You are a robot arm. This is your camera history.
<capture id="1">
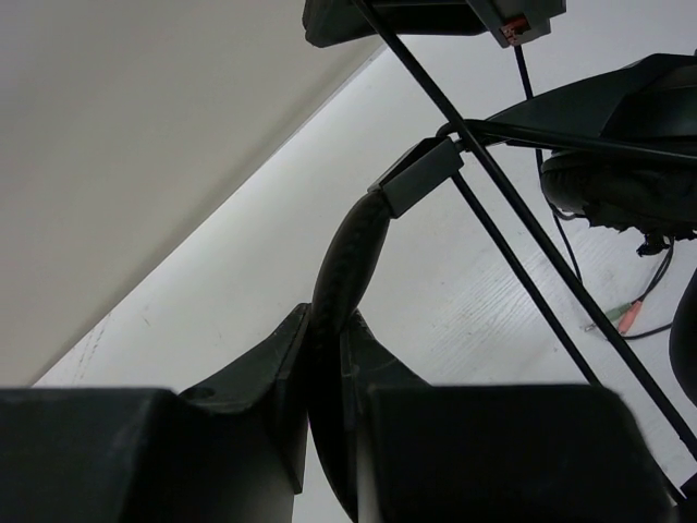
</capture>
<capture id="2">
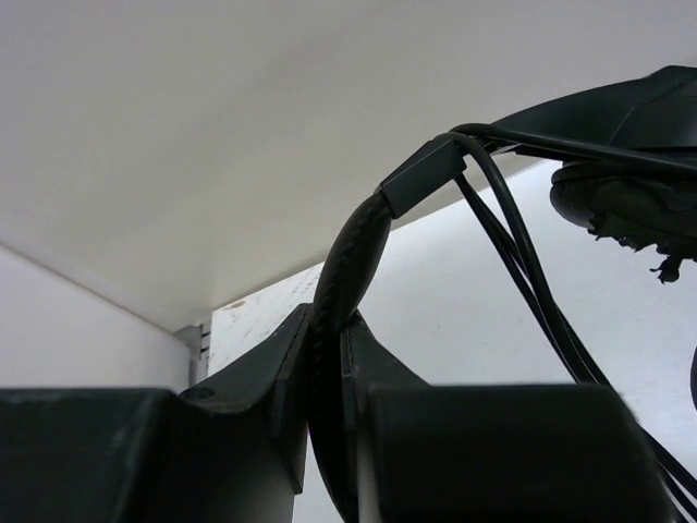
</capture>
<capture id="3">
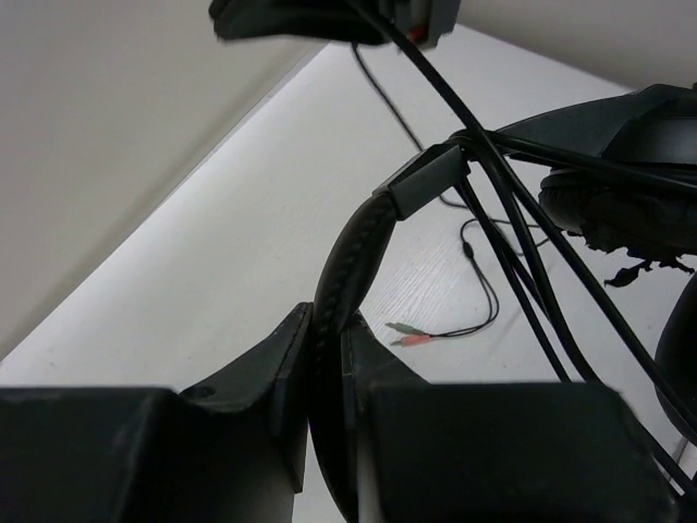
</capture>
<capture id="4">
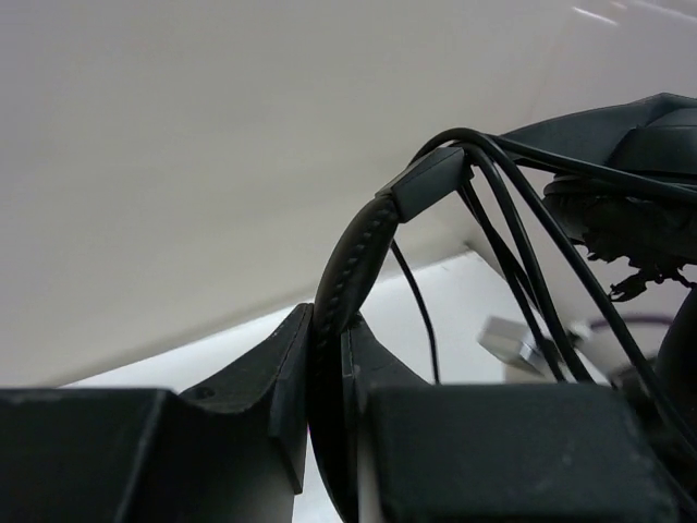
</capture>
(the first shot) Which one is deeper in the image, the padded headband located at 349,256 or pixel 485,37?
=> pixel 485,37
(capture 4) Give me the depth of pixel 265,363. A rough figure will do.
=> 9cm
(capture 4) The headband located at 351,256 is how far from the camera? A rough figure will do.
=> 12cm
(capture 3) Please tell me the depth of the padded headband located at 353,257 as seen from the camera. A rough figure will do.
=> 12cm
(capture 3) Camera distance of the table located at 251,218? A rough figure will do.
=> 61cm
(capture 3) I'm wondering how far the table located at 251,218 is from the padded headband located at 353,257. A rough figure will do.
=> 52cm
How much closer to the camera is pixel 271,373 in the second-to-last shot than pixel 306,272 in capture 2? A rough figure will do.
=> 58cm
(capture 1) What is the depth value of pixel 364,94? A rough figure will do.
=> 62cm
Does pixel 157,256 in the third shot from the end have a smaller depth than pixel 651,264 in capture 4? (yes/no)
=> no
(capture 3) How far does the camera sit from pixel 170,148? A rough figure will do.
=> 62cm
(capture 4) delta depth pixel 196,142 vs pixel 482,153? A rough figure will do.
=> 39cm
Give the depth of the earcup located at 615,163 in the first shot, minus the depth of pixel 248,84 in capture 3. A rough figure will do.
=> -57cm
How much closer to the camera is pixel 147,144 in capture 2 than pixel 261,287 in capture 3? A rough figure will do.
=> 8cm
